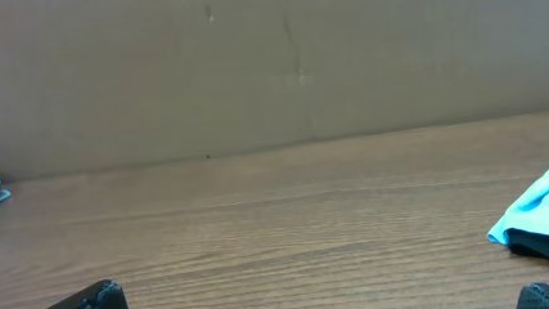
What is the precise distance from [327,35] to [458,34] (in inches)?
6.81

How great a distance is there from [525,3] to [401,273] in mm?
381

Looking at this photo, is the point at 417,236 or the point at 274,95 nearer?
the point at 417,236

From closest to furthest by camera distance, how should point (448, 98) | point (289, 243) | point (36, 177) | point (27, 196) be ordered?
point (289, 243)
point (448, 98)
point (27, 196)
point (36, 177)

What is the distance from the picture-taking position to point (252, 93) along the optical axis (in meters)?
0.627

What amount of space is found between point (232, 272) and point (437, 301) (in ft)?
0.649

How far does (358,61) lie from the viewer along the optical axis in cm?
56.8

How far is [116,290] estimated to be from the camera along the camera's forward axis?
0.097m

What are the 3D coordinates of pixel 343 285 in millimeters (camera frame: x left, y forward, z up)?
(-61, 358, -113)

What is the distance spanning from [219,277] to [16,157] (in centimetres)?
57.7

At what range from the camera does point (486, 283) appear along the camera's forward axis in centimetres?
31.4

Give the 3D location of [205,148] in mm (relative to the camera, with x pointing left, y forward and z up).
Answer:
(111, 699, 9)

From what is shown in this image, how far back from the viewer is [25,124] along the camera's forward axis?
75.4 cm

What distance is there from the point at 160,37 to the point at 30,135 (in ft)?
1.086

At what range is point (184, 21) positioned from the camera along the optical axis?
23.14 inches

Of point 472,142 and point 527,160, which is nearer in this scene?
point 527,160

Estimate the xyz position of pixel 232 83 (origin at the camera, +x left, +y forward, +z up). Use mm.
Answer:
(60, 624, 105)

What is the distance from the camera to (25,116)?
29.32 inches

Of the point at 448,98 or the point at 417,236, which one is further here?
the point at 448,98

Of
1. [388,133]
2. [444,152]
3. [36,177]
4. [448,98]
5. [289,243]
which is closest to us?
[289,243]

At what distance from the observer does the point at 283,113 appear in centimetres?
63.4

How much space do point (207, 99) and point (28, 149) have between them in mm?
366

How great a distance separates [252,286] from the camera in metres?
0.390
